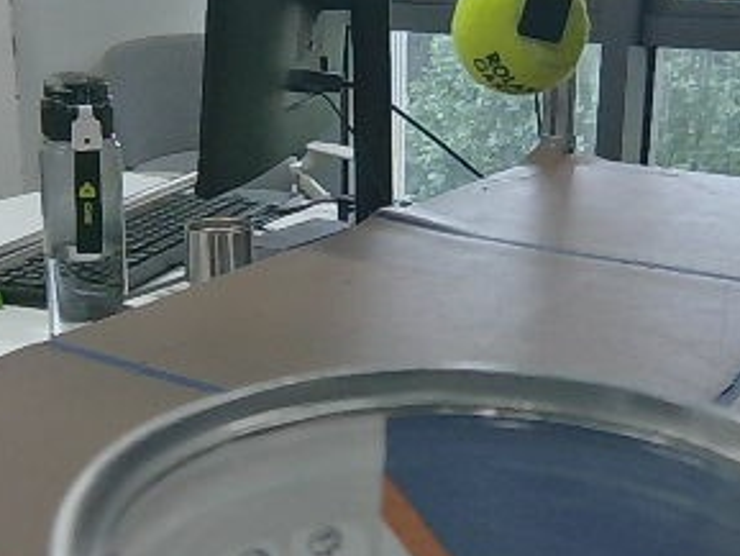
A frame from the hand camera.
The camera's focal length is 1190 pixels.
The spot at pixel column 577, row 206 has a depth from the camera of 45.4 in.
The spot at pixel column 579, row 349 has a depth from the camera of 30.1 in.
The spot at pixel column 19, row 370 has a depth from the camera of 28.4 in.
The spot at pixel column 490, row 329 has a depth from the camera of 31.6 in.
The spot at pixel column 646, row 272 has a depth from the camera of 36.8 in.
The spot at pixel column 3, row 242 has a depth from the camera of 54.7 in.
